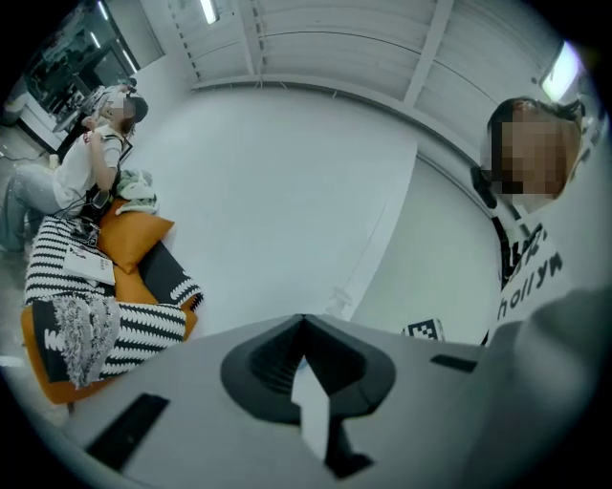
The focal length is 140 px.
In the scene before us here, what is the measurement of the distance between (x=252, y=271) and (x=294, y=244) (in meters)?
0.235

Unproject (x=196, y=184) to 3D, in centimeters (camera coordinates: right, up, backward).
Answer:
(-76.0, 41.5, -83.9)

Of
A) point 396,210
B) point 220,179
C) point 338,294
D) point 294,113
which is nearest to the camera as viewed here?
point 338,294

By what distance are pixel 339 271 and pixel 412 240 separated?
641mm

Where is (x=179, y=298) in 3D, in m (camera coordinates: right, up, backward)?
(-0.582, -0.257, -0.524)

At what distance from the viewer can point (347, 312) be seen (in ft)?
1.909

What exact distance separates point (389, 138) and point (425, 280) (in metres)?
1.144

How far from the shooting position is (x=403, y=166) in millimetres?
839

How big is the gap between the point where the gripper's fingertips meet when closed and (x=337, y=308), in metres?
0.358

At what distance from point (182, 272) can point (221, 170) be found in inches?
27.99

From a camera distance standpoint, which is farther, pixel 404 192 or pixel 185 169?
pixel 185 169

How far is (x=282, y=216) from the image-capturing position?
734 millimetres

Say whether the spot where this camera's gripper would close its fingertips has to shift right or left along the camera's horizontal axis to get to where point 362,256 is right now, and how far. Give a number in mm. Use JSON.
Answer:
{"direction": "right", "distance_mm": 269}

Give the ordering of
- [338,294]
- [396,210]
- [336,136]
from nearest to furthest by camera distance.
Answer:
[338,294] → [396,210] → [336,136]

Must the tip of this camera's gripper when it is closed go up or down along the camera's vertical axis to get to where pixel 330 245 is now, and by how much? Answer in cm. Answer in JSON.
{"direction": "up", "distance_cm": 4.2}

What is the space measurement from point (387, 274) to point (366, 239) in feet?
1.034

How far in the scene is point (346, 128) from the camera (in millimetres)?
972

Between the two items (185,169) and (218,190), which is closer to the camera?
(218,190)

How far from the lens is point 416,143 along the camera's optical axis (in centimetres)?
94.0

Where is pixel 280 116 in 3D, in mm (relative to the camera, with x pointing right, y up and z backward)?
(-216, 1152, -1055)

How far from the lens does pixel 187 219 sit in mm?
755

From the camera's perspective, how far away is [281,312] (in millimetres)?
590

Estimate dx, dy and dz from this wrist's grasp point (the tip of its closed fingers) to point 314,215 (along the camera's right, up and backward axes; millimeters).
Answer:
(41, 198, -619)

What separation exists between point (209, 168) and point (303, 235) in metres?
0.878

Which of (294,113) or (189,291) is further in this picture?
(294,113)

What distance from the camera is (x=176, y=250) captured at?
2.276 feet

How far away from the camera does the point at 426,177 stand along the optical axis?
1020mm
